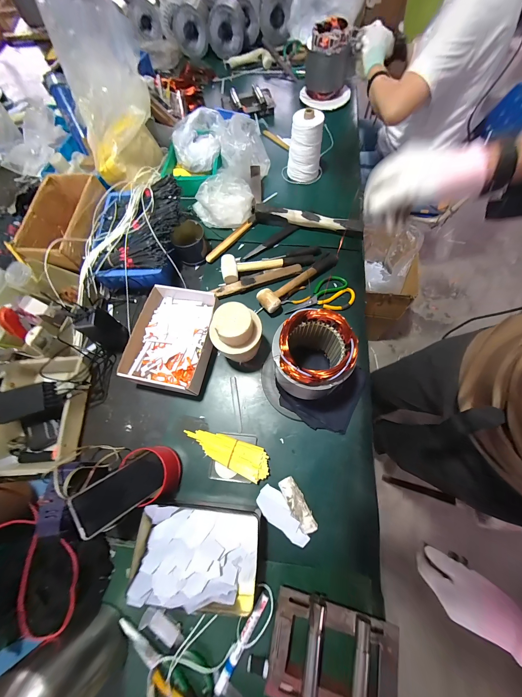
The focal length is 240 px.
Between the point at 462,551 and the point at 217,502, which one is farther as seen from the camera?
the point at 462,551

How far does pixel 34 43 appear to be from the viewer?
4.555 ft

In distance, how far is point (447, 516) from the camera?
3.402 ft

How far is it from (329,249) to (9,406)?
882 millimetres

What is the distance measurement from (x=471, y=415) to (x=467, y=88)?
1.129 m

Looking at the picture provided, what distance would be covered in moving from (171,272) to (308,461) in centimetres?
57.2

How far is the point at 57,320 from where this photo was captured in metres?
0.609

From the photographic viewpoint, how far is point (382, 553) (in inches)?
39.99

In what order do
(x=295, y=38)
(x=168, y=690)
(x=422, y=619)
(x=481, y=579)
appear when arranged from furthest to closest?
(x=295, y=38) → (x=422, y=619) → (x=168, y=690) → (x=481, y=579)

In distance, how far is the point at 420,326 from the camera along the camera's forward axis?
143.3 cm

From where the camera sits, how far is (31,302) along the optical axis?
576 millimetres

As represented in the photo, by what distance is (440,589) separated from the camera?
0.365 meters

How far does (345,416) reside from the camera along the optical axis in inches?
21.00

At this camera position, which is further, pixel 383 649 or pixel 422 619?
pixel 422 619

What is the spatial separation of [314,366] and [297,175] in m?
0.659

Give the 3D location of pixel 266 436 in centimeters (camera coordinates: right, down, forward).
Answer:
(1.3, 19.7, 54.0)

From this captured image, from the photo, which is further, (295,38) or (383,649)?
(295,38)

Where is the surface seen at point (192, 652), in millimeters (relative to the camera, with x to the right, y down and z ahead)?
(-117, 518, 413)

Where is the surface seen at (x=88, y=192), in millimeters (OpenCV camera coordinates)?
(-475, -428, 666)

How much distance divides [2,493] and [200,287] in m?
0.616

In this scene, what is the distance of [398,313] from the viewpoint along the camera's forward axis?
1091 mm

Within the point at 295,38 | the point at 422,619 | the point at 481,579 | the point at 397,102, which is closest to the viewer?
the point at 481,579

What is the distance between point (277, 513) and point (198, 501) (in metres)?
0.165
